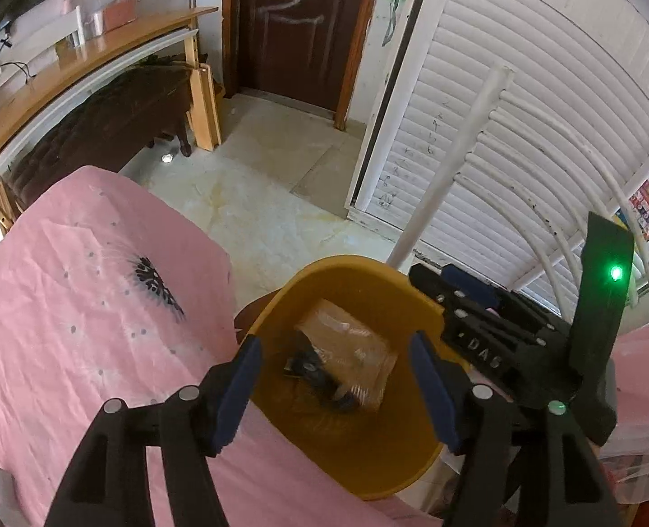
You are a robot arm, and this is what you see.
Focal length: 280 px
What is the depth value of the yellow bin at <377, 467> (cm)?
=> 24.0
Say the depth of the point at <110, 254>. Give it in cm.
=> 13.3
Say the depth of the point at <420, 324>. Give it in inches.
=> 11.5
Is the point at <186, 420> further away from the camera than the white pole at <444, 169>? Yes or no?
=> no
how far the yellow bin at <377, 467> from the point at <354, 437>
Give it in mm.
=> 124
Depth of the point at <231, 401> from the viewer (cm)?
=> 7.8
